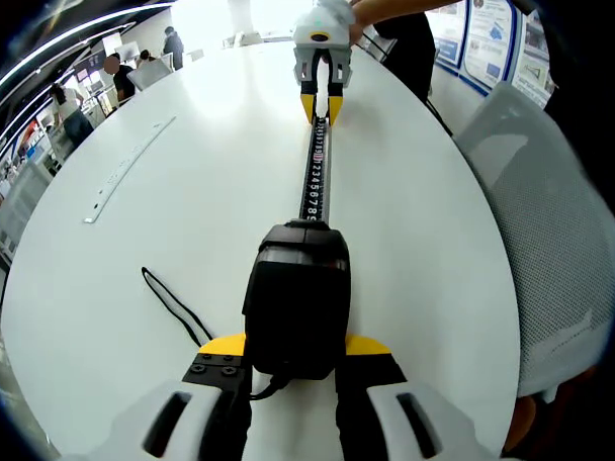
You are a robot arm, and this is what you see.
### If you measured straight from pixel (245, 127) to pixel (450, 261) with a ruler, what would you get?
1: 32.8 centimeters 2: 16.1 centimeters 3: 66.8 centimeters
1

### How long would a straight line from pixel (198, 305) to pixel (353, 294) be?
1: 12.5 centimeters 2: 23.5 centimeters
1

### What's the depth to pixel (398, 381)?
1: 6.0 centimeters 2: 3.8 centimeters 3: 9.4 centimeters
1

